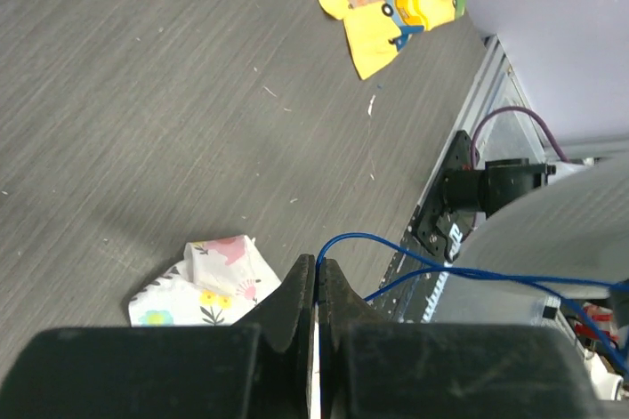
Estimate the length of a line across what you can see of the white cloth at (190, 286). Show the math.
Real size ≈ 12.8 cm
Edge pixels: (136, 294), (275, 274)
Size in pixels = √((275 - 136)² + (294 - 274)²) = 140 px
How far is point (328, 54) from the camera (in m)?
0.436
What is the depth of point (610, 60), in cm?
61.4
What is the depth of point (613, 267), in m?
0.157
